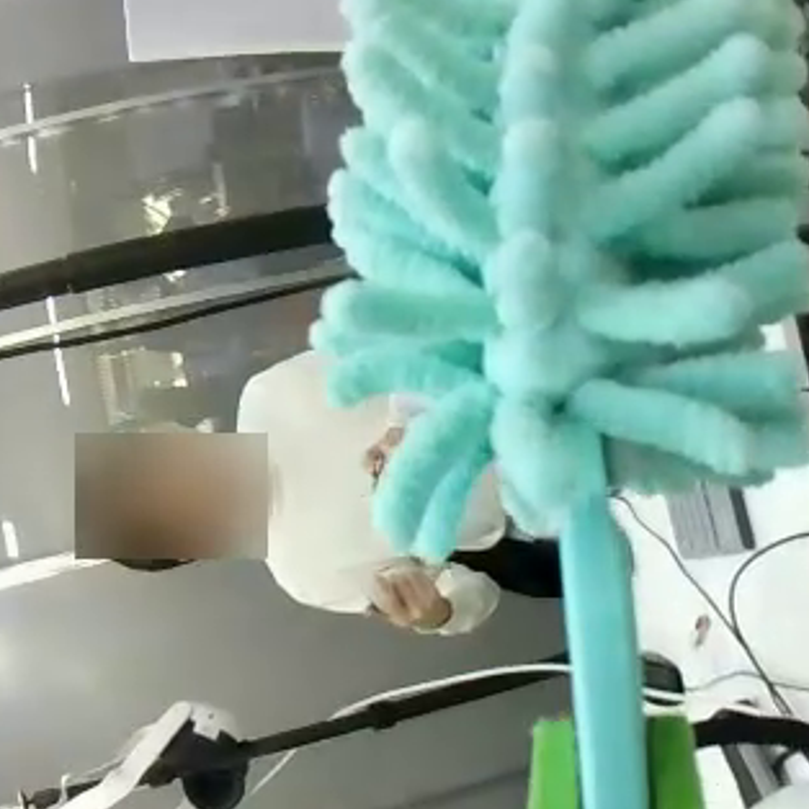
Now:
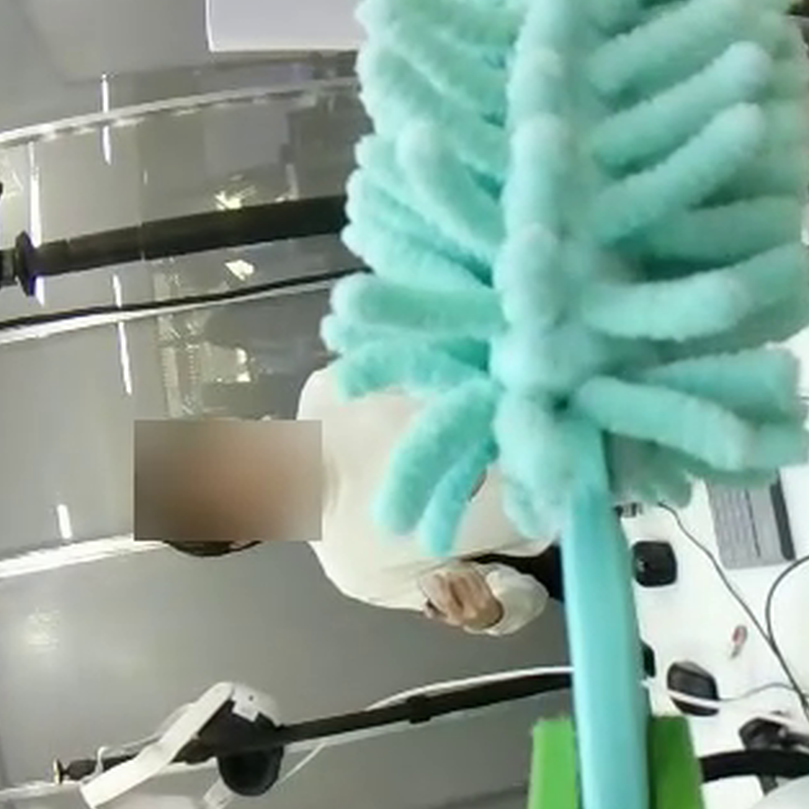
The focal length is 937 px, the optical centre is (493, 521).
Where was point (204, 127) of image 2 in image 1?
[128, 132]
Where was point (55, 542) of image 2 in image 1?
[2, 562]
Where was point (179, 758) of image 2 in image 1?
[142, 781]
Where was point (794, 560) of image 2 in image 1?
[756, 548]
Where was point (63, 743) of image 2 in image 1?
[25, 768]
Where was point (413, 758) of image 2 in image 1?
[379, 764]
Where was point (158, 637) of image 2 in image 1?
[112, 652]
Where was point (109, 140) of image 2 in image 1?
[34, 150]
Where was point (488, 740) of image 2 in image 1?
[453, 742]
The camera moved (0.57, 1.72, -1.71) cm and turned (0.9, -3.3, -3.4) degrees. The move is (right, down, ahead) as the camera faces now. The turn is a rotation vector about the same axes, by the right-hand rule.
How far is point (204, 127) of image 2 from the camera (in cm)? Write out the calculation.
Same point in image 1: (128, 132)
Lens distortion: too large to triangulate
Depth: about 252.9 cm
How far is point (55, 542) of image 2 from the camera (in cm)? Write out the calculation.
Same point in image 1: (2, 562)
Lens distortion: too large to triangulate
Depth: about 247.5 cm
